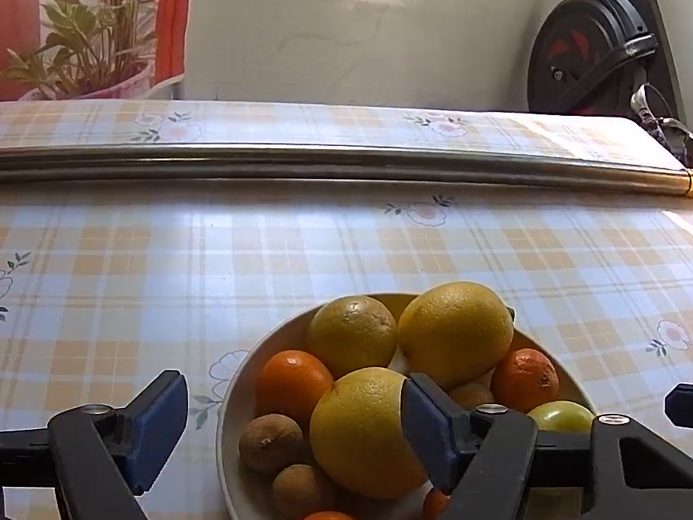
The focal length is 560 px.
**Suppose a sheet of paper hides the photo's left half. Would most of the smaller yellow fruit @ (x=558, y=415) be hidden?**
no

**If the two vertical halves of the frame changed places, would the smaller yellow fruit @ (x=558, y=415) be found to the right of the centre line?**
no

